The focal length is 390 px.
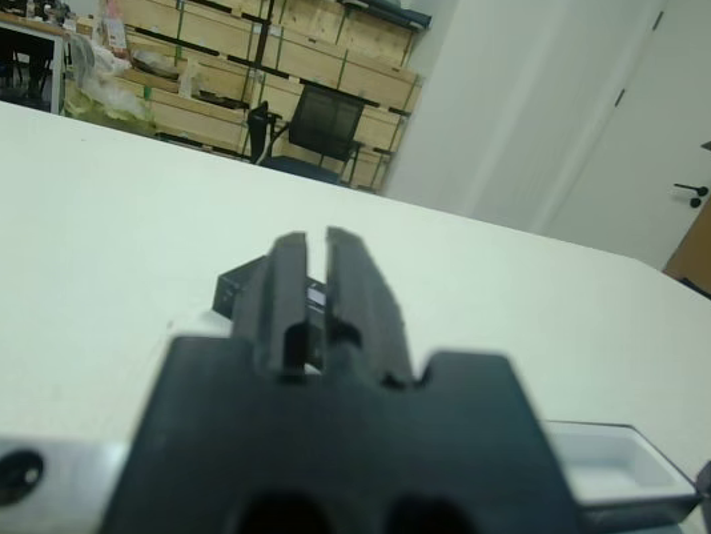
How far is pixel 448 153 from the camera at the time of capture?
2.61 meters

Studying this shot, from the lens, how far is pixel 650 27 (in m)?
2.50

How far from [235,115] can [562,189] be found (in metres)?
2.21

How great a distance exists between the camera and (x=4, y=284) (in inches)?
7.67

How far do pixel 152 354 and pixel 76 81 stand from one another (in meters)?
2.36

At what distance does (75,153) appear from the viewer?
1.350 ft

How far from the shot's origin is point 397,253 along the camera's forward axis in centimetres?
45.5

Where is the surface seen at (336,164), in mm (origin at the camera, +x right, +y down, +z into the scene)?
(-126, -659, 2525)

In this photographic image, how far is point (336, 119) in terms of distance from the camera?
2.25 m

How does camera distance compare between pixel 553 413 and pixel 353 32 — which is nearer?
pixel 553 413

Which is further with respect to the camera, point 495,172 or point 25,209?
point 495,172

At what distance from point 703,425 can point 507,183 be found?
261.6cm

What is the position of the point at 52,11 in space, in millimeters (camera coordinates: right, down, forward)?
(-2247, -1911, 2676)

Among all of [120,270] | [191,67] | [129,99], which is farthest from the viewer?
[191,67]

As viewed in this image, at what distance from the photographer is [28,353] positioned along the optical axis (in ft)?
0.53

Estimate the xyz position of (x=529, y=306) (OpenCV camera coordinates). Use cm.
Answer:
(18.1, 4.2, 43.3)

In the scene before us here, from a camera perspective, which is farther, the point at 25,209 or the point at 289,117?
the point at 289,117

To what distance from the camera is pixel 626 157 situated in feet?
8.13

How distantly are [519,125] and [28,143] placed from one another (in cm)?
270.5

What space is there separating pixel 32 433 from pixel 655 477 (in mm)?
286

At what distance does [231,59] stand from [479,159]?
5.626 feet

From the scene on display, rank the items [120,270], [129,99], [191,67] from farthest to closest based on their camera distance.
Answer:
[191,67] > [129,99] > [120,270]

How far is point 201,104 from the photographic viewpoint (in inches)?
89.41
